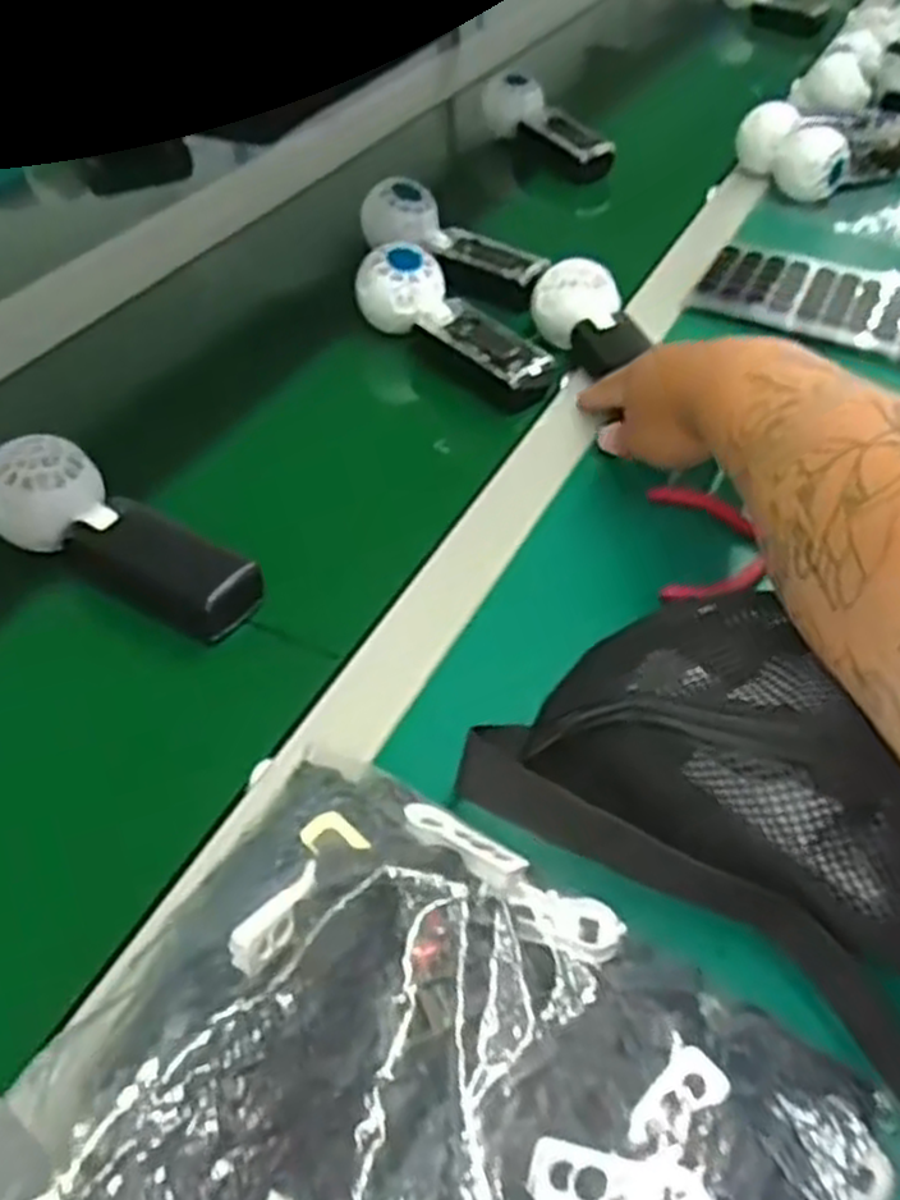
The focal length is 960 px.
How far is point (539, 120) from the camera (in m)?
0.962
